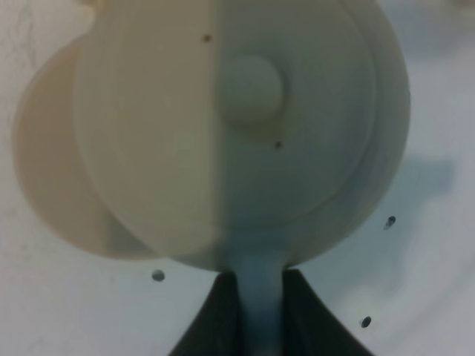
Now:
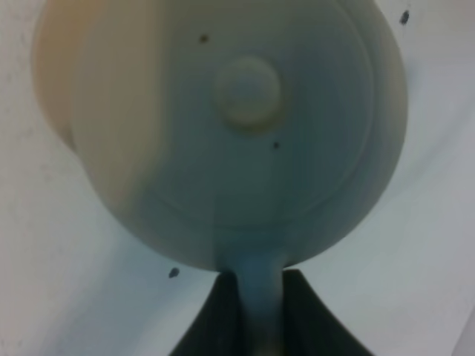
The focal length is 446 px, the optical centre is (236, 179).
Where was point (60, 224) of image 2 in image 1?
[43, 309]
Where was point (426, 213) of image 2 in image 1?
[462, 309]
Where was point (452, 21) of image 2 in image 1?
[464, 102]
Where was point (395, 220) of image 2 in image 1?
[427, 317]
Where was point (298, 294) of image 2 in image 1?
on the gripper
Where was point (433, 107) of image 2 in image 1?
[455, 191]
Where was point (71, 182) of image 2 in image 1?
[56, 264]
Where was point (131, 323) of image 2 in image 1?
out of view
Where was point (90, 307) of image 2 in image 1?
out of view
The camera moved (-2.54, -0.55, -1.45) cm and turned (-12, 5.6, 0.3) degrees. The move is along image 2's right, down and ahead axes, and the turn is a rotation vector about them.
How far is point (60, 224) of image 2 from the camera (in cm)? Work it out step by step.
Match in image 1: (43, 309)
Lens distortion: small
Without the rotation = (43, 309) rotated by (12, -5.6, -0.3) degrees = (-2, 217)
Shift in x = -2 - 60 = -62 px
Pixels from centre = -2 - 236 = -238 px
Depth = (focal length * move right - pixels from centre * move ahead) / shift = (446 * (-2.54) - (-238) * (-1.45)) / (-62) = (-1132.84 - 345.1) / (-62) = -1477.94 / (-62) = 23.8 cm
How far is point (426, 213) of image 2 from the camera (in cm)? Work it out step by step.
Match in image 1: (462, 309)
Lens distortion: small
Without the rotation = (462, 309) rotated by (12, -5.6, -0.3) degrees = (403, 208)
Shift in x = 403 - 426 = -23 px
Pixels from centre = 403 - 236 = 167 px
Depth = (focal length * move right - pixels from centre * move ahead) / shift = (446 * (-2.54) - 167 * (-1.45)) / (-23) = (-1132.84 - (-242.15)) / (-23) = -890.69 / (-23) = 38.7 cm
